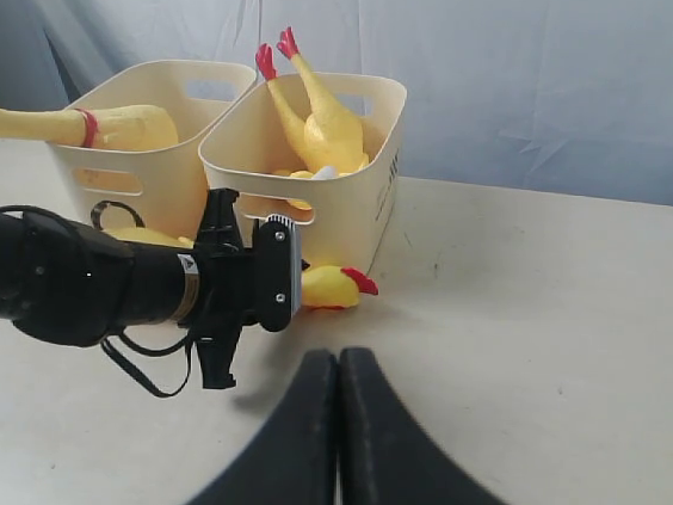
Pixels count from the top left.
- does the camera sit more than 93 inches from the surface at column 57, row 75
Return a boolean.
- false
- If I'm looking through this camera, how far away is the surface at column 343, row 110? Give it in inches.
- about 25.8 inches
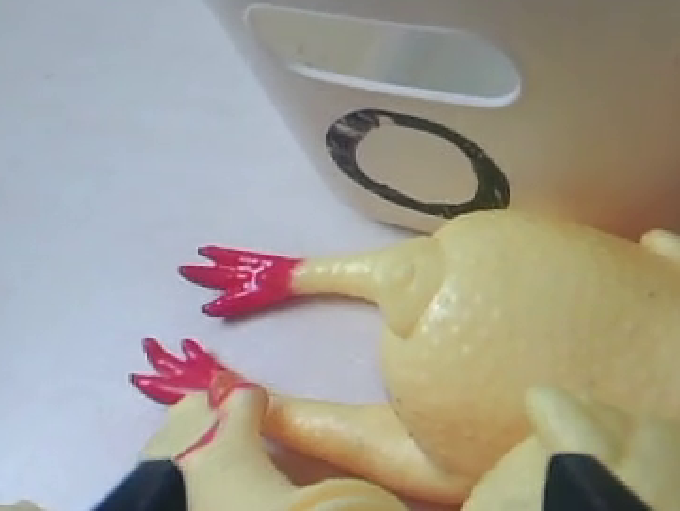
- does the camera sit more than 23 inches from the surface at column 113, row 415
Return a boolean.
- false
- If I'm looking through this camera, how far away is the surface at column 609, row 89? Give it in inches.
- about 8.8 inches
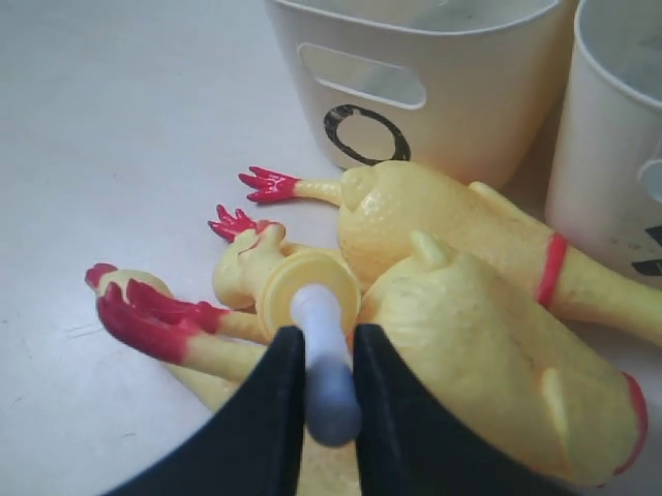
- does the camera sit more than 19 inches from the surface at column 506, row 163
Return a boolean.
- false
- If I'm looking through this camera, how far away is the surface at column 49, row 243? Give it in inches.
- about 15.5 inches
